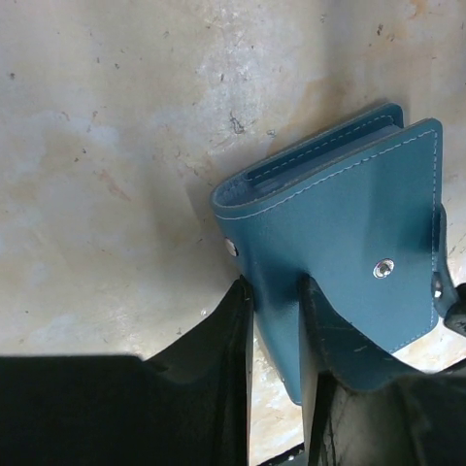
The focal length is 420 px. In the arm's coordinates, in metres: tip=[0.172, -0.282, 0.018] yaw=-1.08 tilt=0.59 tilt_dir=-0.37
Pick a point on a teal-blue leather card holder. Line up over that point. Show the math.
Teal-blue leather card holder: pixel (327, 211)
Spot straight below the gripper: (275, 287)
Offset right in the image ~ 0.013 m
Offset up in the image ~ 0.031 m
Image right, in the arm's axes = (cos(yaw), sin(yaw)) = (cos(-1.08), sin(-1.08)) = (0.471, -0.882)
Image up, in the arm's axes = (-sin(yaw), cos(yaw)) = (0.882, 0.471)
Move = offset right * image right + offset up * image up = 0.013 * (0.471, -0.882) + 0.031 * (0.882, 0.471) = (0.033, 0.003) m
New position = tip + move = (0.172, -0.282) + (0.033, 0.003) = (0.205, -0.279) m
Distance to move = sqrt(0.033**2 + 0.003**2) = 0.033 m
Lined up already (within 0.02 m)? 0.033 >= 0.02, so no
